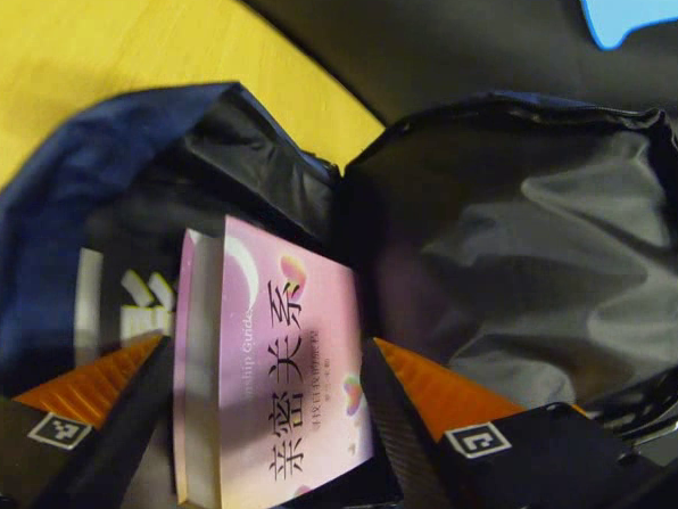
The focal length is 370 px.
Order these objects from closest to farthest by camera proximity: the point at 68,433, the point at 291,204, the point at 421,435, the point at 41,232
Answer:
the point at 68,433
the point at 421,435
the point at 41,232
the point at 291,204

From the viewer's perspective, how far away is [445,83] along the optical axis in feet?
1.335

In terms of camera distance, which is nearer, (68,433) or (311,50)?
(68,433)

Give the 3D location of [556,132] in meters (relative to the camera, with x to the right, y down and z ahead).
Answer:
(0.105, -0.057, 0.140)

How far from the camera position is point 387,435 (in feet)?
0.380

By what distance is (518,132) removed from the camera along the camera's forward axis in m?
0.152

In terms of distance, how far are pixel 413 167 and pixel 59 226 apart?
187 millimetres

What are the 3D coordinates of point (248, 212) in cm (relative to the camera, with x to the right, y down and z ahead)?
(-5.3, -2.7, 20.7)

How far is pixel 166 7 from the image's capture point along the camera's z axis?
0.204 meters

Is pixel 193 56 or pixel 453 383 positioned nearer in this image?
pixel 453 383

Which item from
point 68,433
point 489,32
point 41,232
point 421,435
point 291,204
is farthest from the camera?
point 489,32

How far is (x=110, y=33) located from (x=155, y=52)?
0.040 m

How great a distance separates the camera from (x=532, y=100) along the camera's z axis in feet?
0.463

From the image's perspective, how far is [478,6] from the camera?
0.265 metres

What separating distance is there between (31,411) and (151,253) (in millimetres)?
111

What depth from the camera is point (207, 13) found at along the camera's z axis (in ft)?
0.794

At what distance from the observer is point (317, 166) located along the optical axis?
0.234 meters

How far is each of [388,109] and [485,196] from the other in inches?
15.07

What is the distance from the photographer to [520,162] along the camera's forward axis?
0.148 meters

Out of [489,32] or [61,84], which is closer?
[61,84]

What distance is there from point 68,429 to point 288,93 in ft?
1.177

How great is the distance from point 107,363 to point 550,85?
1.819 feet

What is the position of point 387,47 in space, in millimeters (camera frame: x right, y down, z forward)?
(65, -257, 344)
